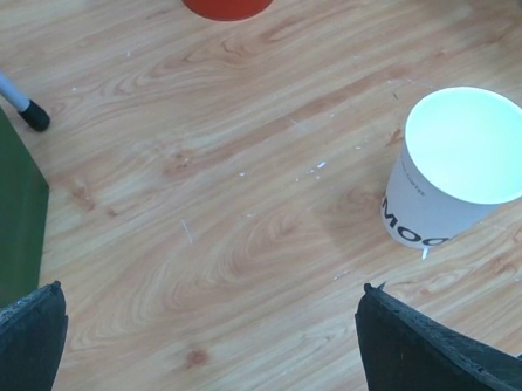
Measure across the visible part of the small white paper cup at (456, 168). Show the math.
Actual span ≈ 8.5 cm
Opposite edges: (417, 103), (484, 215)
Span in the image = √((484 - 417)² + (215 - 103)²) = 131 px
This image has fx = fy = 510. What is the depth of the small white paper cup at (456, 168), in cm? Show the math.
Depth = focal length · actual span / span in the image = 510 · 8.5 / 131 = 33.1 cm
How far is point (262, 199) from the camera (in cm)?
43.3
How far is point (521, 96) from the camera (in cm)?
47.0
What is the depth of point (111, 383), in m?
0.375
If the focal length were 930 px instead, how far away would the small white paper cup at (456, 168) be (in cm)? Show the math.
Depth = focal length · actual span / span in the image = 930 · 8.5 / 131 = 60.3 cm
